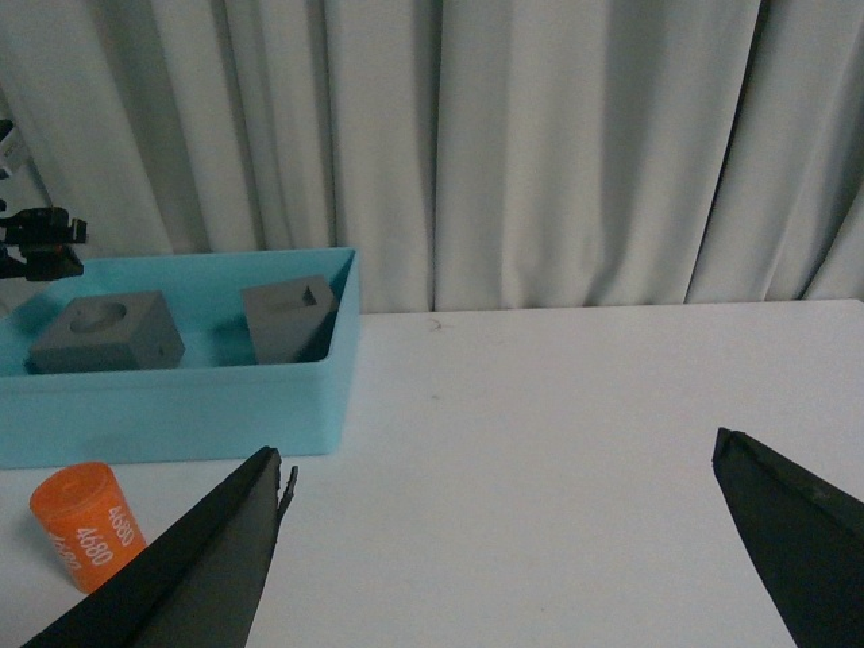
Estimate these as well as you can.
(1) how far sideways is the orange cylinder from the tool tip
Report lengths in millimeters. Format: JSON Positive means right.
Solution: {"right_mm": -226}
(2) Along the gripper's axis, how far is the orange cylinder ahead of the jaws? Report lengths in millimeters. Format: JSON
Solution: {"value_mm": 153}
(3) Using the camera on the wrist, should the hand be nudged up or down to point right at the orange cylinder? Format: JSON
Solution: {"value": "down"}
